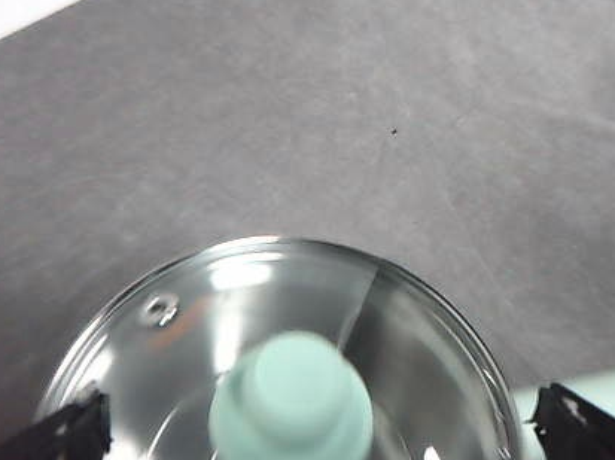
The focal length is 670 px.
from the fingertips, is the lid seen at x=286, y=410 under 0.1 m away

Yes.

